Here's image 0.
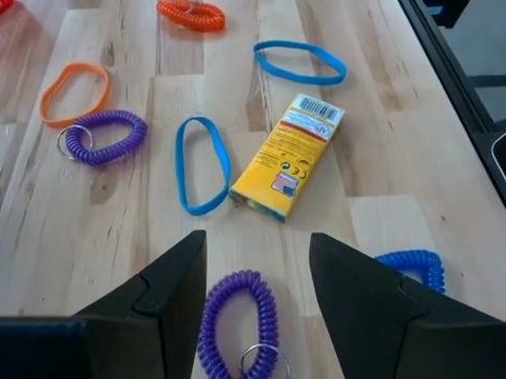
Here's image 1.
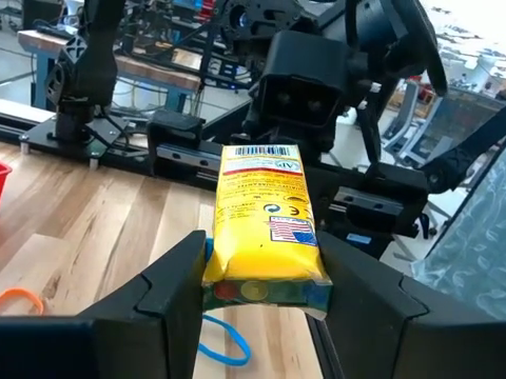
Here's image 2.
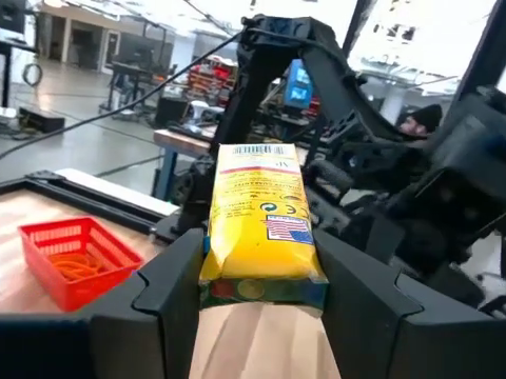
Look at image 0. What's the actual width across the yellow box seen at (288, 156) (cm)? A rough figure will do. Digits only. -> 4
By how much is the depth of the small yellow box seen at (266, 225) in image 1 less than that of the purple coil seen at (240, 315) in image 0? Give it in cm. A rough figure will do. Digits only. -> 8
